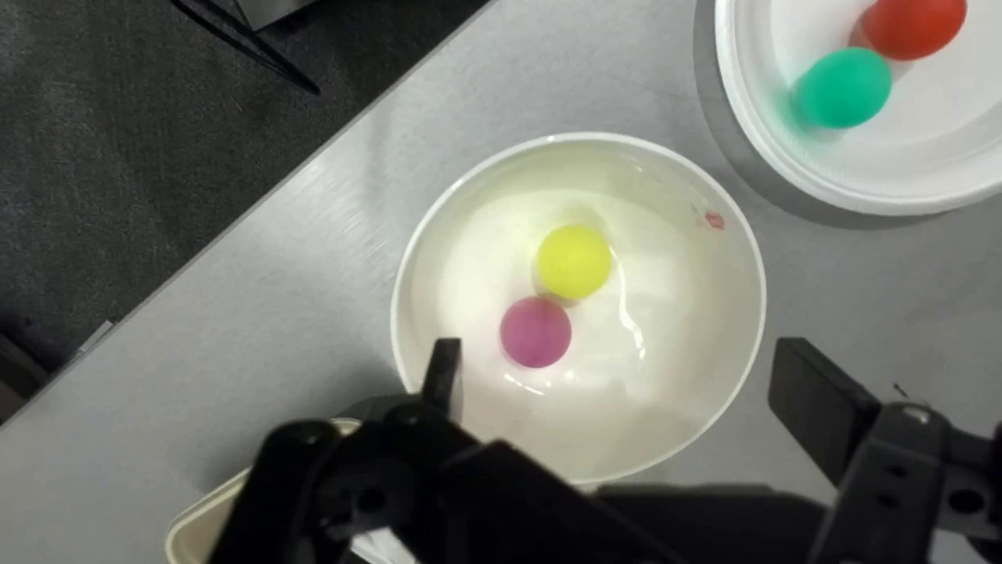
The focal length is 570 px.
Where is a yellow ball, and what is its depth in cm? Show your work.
Location: (574, 262)
Edge pixels: (535, 263), (612, 263)
Size in pixels = 612 - 535 = 77 px
Real size ≈ 4.0 cm
Depth = focal length × real size / size in pixels = 570 × 4.0 / 77 = 29.6 cm
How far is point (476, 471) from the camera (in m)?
0.09
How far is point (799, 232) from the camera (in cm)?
33.6
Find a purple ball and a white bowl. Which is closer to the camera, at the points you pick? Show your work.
Purple ball: at (537, 333), depth ≈ 31.1 cm
White bowl: at (747, 345), depth ≈ 27.7 cm
Compare the depths: 27.7 < 31.1
Closer to the camera: white bowl
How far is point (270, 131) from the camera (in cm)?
108.1
